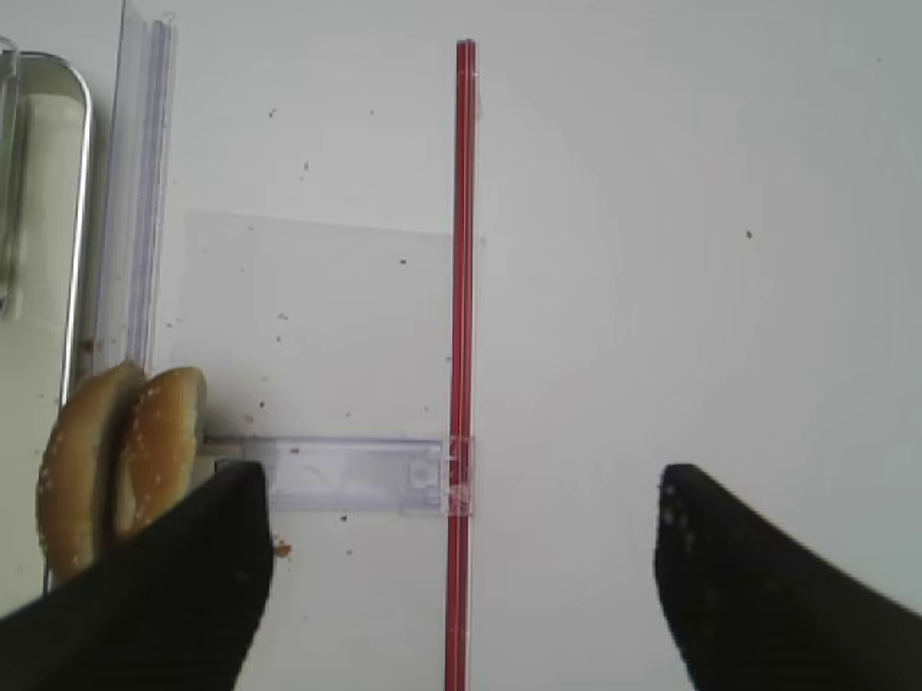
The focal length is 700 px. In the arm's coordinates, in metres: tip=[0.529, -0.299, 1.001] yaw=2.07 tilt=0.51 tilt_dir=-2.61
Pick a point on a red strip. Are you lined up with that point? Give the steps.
Red strip: at (466, 125)
Spot straight below the gripper: (468, 452)
Offset right in the image ≈ -0.003 m
Offset up in the image ≈ 0.175 m
Image right, in the arm's axes = (cos(yaw), sin(yaw)) = (cos(2.07), sin(2.07)) = (-0.479, 0.878)
Image up, in the arm's axes = (-sin(yaw), cos(yaw)) = (-0.878, -0.479)
Move = offset right · image right + offset up · image up = -0.003 · (-0.479, 0.878) + 0.175 · (-0.878, -0.479) = (-0.152, -0.086) m
New position = tip + move = (0.529, -0.299) + (-0.152, -0.086) = (0.377, -0.385) m
Length of the move = √((-0.152)² + (-0.086)²) = 0.175 m
Lined up (within 0.02 m)? 0.175 ≥ 0.02, so no
